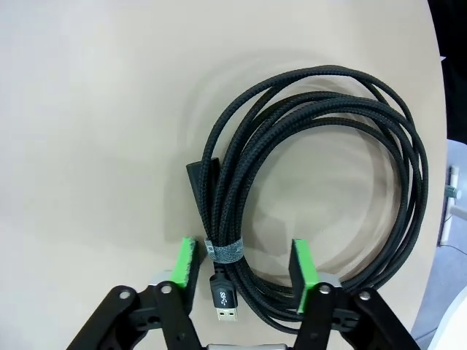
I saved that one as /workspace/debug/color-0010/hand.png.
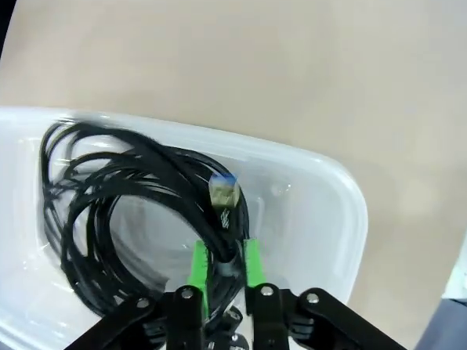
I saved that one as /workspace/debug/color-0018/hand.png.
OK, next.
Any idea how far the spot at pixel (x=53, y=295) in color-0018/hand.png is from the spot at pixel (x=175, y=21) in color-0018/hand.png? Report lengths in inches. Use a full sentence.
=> Going straight from the spot at pixel (x=53, y=295) in color-0018/hand.png to the spot at pixel (x=175, y=21) in color-0018/hand.png covers 12.6 in.
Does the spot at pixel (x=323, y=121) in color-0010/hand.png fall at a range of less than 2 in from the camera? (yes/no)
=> no
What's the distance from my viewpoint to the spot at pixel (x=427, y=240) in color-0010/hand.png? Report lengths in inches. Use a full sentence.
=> The spot at pixel (x=427, y=240) in color-0010/hand.png sits 6.9 in from the camera.
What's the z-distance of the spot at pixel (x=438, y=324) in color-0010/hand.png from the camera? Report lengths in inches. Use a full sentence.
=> The spot at pixel (x=438, y=324) in color-0010/hand.png sits 59.8 in from the camera.
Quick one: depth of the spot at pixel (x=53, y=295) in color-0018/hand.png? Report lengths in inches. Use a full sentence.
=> The spot at pixel (x=53, y=295) in color-0018/hand.png has a depth from the camera of 10.1 in.
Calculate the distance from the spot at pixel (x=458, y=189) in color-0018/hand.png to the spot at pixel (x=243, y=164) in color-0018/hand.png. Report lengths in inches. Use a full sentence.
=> The spot at pixel (x=458, y=189) in color-0018/hand.png and the spot at pixel (x=243, y=164) in color-0018/hand.png sit about 9.8 in from each other.
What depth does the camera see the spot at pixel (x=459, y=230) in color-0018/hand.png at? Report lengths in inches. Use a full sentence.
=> The spot at pixel (x=459, y=230) in color-0018/hand.png sits 10.1 in from the camera.
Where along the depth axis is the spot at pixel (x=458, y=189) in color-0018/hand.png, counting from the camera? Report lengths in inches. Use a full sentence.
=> The spot at pixel (x=458, y=189) in color-0018/hand.png lies at roughly 9.8 in from the camera.
